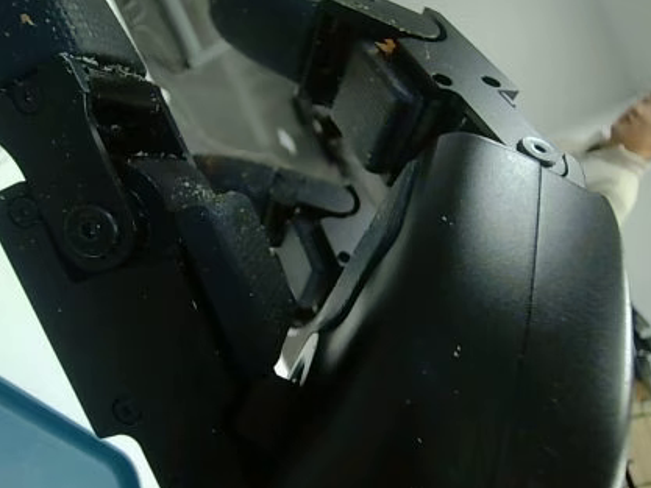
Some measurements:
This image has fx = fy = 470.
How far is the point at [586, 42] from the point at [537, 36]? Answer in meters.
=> 0.29 meters
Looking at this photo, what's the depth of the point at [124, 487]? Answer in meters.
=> 0.31 meters
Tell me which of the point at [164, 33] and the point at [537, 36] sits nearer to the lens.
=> the point at [164, 33]
